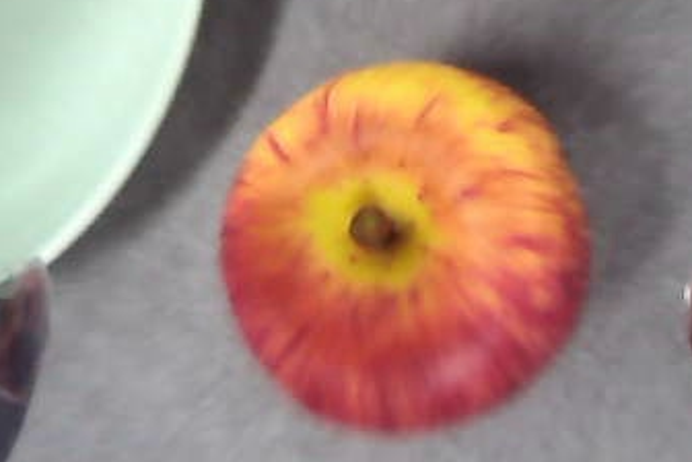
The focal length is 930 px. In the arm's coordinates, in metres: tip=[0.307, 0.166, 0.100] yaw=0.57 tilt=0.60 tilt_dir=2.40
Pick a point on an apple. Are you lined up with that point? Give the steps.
Apple: pixel (404, 240)
Going straight down, the gripper lands at: (398, 296)
Offset right in the image ~ 0.001 m
Offset up in the image ~ 0.010 m
Image right, in the arm's axes = (cos(yaw), sin(yaw)) = (cos(0.57), sin(0.57)) = (0.842, 0.540)
Image up, in the arm's axes = (-sin(yaw), cos(yaw)) = (-0.540, 0.842)
Move = offset right * image right + offset up * image up = 0.001 * (0.842, 0.540) + 0.010 * (-0.540, 0.842) = (-0.005, 0.009) m
New position = tip + move = (0.307, 0.166) + (-0.005, 0.009) = (0.302, 0.175) m
Distance to move = sqrt((-0.005)**2 + 0.009**2) = 0.010 m
Lined up (within 0.02 m)? 0.010 < 0.02, so yes
